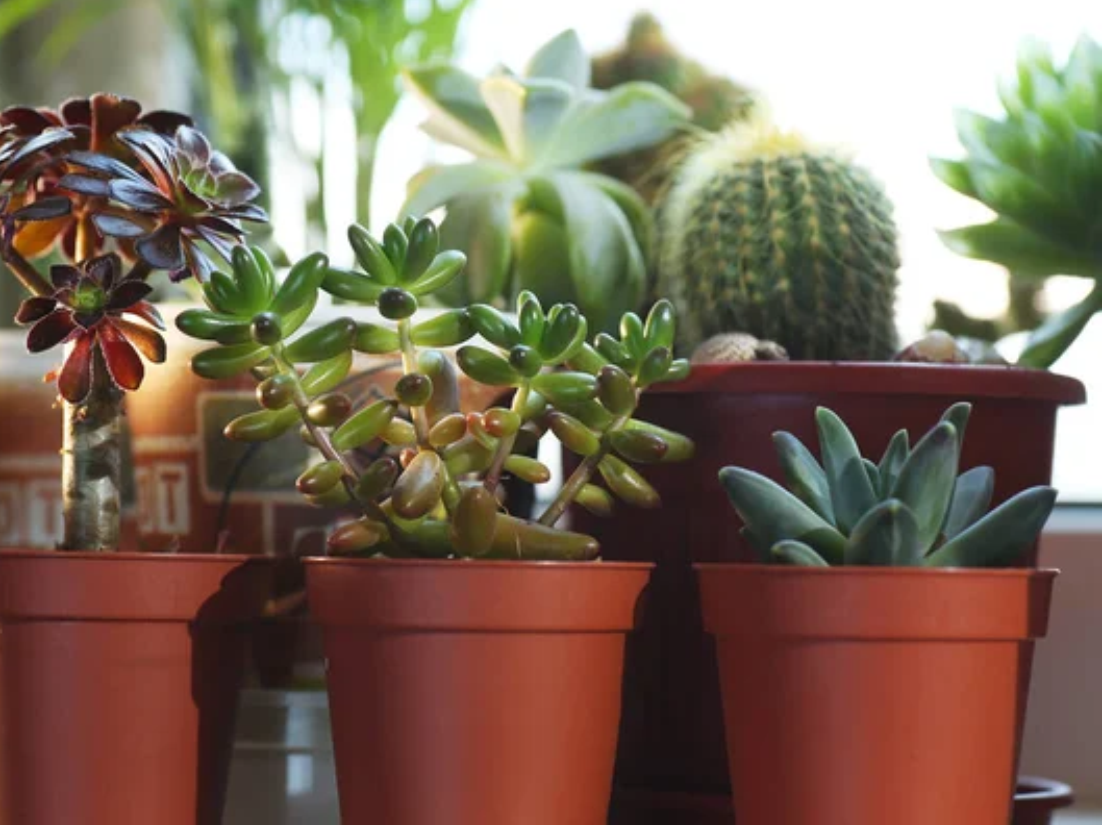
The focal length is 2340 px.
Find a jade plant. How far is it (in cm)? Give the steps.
Location: (428, 396)
Endpoints: (178, 321), (686, 455)
Span in the image = sqrt((686 - 178)^2 + (455 - 321)^2) = 525 px
True span ≈ 13.0 cm
Distance from the camera = focal length * true span / span in the image = 2340 * 13.0 / 525 = 57.9 cm
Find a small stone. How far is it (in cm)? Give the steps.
Location: (738, 351)
Endpoints: (690, 355), (784, 351)
Span in the image = sqrt((784 - 690)^2 + (355 - 351)^2) = 94 px
True span ≈ 2.6 cm
Distance from the camera = focal length * true span / span in the image = 2340 * 2.6 / 94 = 64.7 cm
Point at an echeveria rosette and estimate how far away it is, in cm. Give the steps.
Location: (884, 503)
Endpoints: (725, 490), (1050, 511)
Span in the image = sqrt((1050 - 725)^2 + (511 - 490)^2) = 326 px
True span ≈ 7.8 cm
Distance from the camera = focal length * true span / span in the image = 2340 * 7.8 / 326 = 56.0 cm
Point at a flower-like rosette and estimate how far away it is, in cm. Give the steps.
Location: (171, 198)
Endpoints: (71, 159), (265, 221)
Span in the image = sqrt((265 - 71)^2 + (221 - 159)^2) = 204 px
True span ≈ 5.1 cm
Distance from the camera = focal length * true span / span in the image = 2340 * 5.1 / 204 = 58.5 cm
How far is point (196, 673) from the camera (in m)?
0.595
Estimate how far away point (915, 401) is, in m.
0.622
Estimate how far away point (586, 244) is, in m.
0.712
